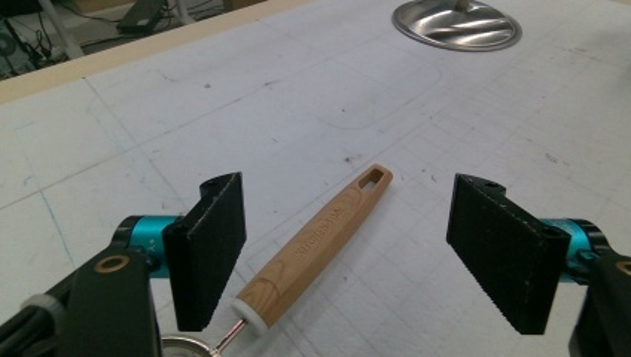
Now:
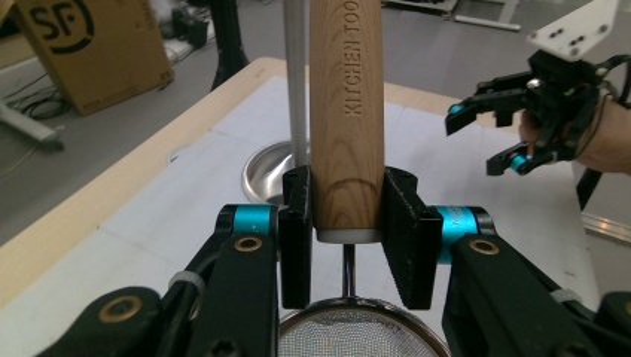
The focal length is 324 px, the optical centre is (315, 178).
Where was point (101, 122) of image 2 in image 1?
hidden
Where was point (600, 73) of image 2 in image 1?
out of view
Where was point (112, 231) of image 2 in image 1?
[268, 24]
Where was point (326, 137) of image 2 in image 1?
moved
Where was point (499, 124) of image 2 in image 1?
out of view
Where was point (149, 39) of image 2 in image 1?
out of view
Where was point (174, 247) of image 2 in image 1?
[319, 42]
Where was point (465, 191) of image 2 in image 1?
out of view
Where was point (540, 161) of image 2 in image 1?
out of view
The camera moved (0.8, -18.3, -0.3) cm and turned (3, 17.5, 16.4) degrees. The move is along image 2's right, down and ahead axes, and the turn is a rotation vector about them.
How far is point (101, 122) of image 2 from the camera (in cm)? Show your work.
In image 1: hidden, so can't triangulate
Depth ≈ 153.3 cm
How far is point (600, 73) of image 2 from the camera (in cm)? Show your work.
In image 1: out of view, so can't triangulate
Depth ≈ 28.6 cm
